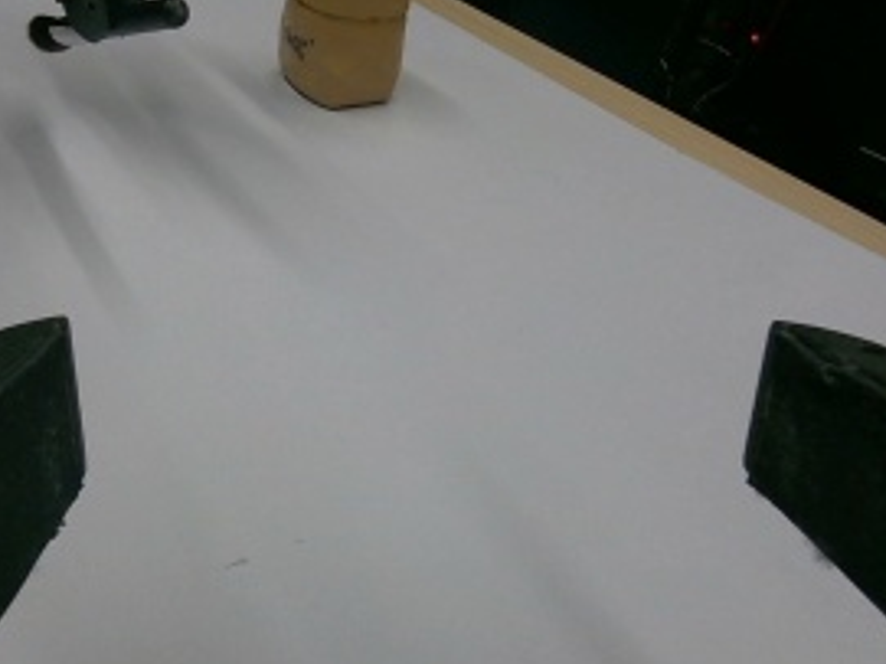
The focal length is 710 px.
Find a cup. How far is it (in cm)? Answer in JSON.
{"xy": [348, 24], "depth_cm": 41.1}
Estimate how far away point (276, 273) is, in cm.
31.2
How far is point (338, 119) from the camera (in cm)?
43.6
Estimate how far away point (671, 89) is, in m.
1.83
